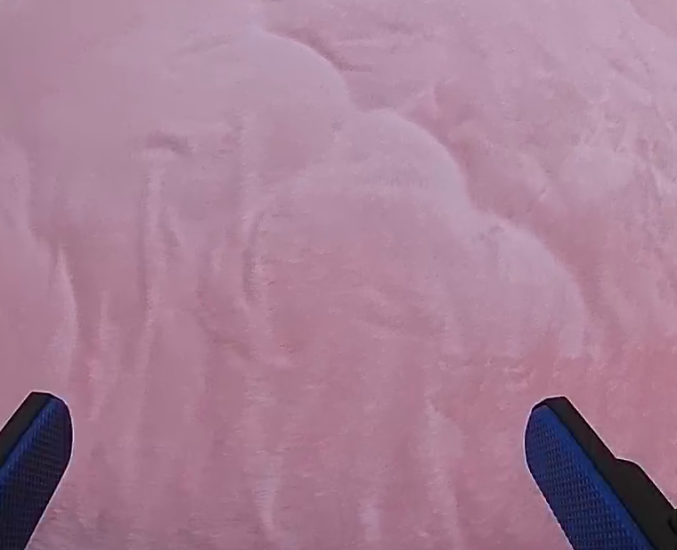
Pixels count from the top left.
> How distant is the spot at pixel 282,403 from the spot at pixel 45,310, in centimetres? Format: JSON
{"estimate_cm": 42.4}
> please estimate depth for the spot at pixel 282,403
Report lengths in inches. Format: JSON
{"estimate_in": 28.4}
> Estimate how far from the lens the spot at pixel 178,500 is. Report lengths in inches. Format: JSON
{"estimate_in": 26.8}
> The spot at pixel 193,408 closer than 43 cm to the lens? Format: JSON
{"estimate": false}
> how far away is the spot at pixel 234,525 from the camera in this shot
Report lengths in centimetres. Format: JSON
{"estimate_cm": 66.2}
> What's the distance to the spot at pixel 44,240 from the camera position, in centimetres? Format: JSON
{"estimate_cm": 85.6}
